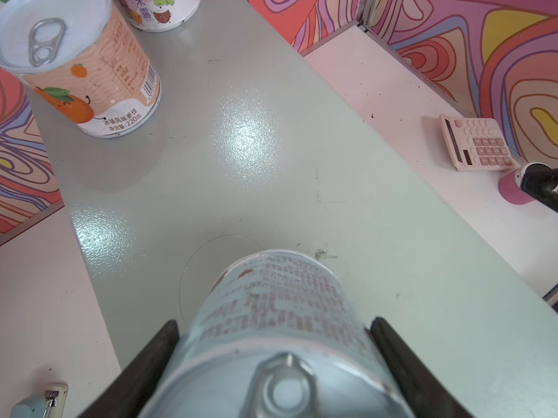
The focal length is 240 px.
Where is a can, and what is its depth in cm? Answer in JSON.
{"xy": [62, 40], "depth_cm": 13.9}
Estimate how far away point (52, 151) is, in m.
0.189
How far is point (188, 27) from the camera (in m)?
0.221
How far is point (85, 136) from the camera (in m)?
0.191
